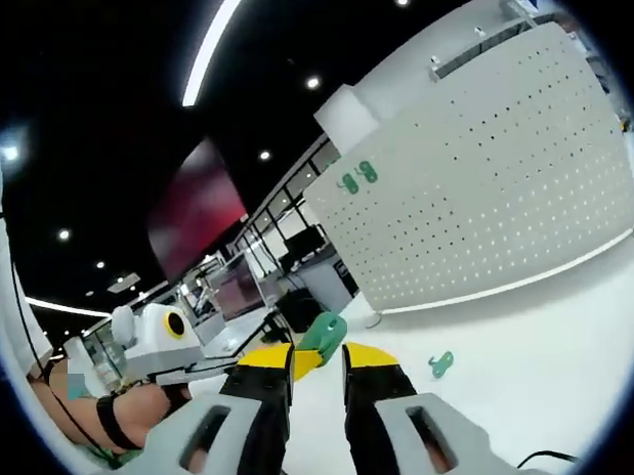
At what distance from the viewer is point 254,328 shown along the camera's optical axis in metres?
0.664

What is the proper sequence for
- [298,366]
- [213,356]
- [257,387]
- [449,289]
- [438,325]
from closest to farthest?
[257,387]
[298,366]
[438,325]
[449,289]
[213,356]

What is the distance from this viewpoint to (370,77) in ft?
7.532

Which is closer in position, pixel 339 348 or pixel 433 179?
pixel 433 179

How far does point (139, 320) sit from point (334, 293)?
2412 millimetres

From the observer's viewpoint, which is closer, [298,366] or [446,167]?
[298,366]

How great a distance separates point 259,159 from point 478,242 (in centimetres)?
415.3

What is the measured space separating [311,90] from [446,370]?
3497mm

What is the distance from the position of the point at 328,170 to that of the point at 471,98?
1.059ft

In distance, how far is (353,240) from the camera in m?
0.485

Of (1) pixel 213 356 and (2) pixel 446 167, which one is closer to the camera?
(2) pixel 446 167

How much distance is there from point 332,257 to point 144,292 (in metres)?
5.744

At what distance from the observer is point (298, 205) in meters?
4.923

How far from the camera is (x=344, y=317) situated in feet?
2.084

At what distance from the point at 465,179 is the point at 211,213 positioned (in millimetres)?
710

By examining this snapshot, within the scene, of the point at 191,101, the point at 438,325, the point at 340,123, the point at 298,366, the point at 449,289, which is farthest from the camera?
the point at 340,123

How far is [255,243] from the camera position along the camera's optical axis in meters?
6.131

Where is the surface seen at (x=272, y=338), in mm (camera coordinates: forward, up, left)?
(2957, -1511, 664)

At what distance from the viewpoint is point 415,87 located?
1989 millimetres

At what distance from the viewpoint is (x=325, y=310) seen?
2.630 m

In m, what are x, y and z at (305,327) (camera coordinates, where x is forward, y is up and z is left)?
(2.635, -1.159, 0.147)

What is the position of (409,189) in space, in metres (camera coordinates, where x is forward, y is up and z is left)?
(0.351, 0.085, -0.162)

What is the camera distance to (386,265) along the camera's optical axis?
45.3 cm
